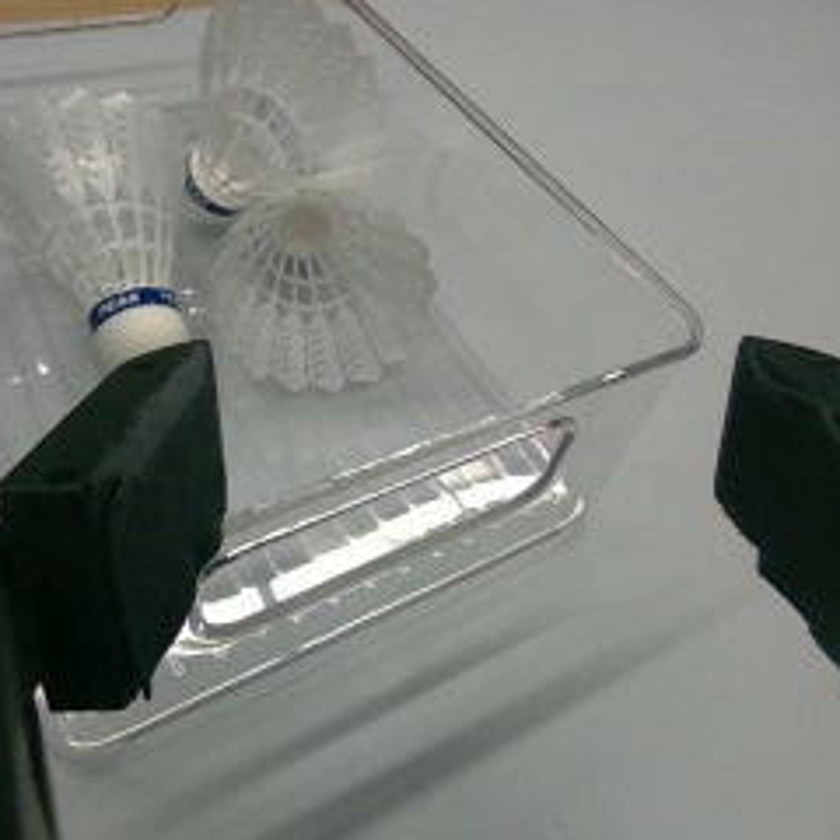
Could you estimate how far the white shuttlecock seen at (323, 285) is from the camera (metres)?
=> Roughly 0.258 m
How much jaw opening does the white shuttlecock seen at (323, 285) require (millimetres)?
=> Roughly 72 mm
